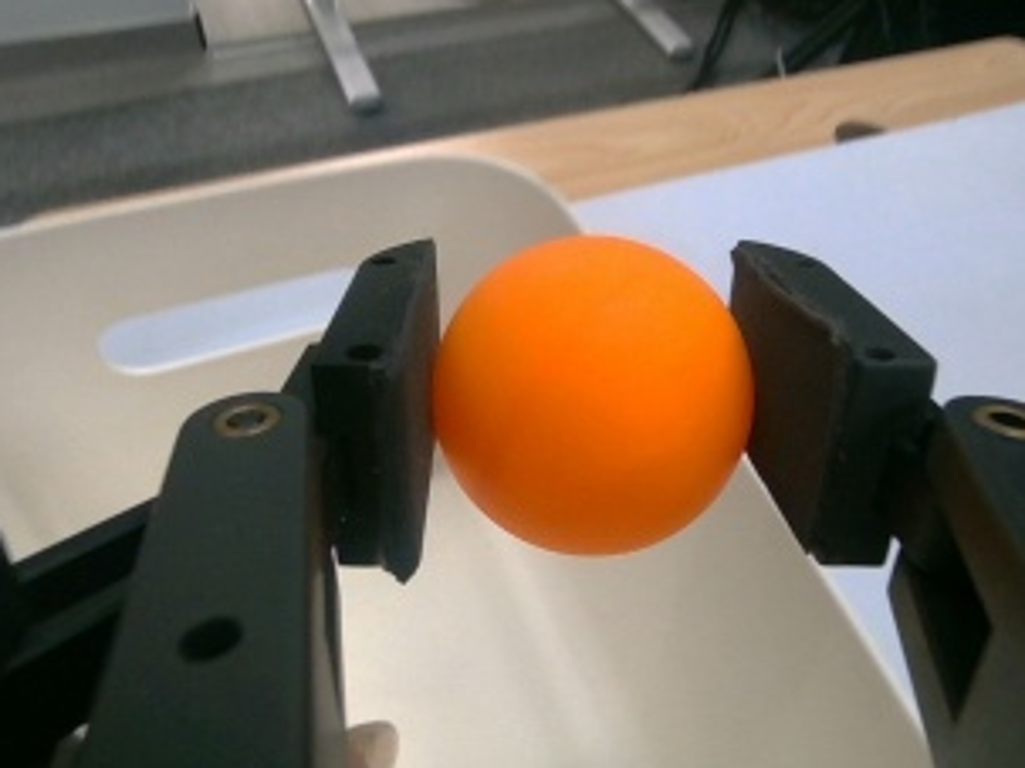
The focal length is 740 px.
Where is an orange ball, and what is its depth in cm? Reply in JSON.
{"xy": [590, 370], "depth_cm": 9.3}
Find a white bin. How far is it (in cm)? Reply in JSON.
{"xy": [674, 658], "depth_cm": 21.2}
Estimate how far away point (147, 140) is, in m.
1.428
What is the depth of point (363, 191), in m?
0.210
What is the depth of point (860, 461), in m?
0.085
